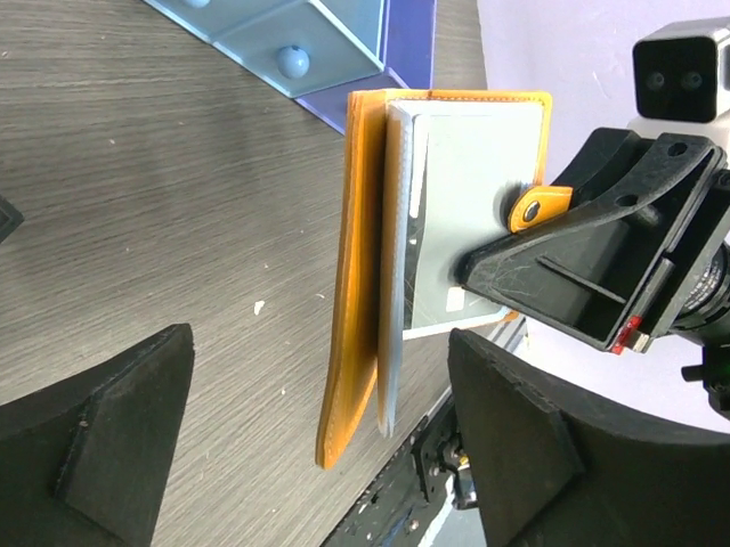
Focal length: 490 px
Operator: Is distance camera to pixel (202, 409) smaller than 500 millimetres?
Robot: Yes
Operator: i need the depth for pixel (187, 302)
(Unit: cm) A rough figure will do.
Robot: 27
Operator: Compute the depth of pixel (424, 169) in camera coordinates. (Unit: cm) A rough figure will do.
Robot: 17
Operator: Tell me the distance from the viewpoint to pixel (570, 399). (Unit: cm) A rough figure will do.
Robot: 9
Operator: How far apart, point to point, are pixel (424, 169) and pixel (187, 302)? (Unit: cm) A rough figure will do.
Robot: 16
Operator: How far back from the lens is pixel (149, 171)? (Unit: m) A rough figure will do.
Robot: 0.25
